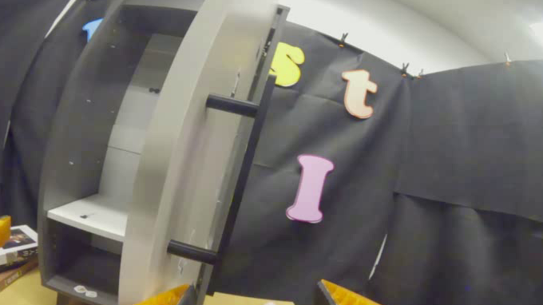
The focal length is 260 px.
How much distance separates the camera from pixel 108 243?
1.834ft

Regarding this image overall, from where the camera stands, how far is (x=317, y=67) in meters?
1.086

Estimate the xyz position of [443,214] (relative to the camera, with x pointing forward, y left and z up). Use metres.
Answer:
(0.793, -0.663, -0.234)

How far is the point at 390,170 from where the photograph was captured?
3.576 feet

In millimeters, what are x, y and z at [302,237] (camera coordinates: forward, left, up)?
(996, -132, -392)

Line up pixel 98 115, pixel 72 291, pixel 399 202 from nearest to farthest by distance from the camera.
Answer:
pixel 72 291 → pixel 98 115 → pixel 399 202

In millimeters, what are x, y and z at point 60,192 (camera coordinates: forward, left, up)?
(353, 391, -67)

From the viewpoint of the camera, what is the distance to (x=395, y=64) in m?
1.186

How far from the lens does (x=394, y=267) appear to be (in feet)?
2.991

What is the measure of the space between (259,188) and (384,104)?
73.2 cm

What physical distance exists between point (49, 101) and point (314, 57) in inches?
43.83

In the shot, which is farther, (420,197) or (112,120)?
(420,197)

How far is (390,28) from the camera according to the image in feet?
3.946

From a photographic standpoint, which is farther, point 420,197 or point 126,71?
point 420,197

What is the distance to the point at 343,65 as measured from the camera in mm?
1117

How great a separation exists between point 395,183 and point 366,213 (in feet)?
0.714

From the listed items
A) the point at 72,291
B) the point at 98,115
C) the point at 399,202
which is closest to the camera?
the point at 72,291

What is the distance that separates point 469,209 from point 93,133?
1.146 m

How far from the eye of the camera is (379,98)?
1.128 meters

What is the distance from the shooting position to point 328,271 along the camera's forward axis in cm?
100.9

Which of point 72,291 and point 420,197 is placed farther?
point 420,197

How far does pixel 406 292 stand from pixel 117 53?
4.231 ft

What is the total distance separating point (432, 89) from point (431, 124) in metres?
0.209
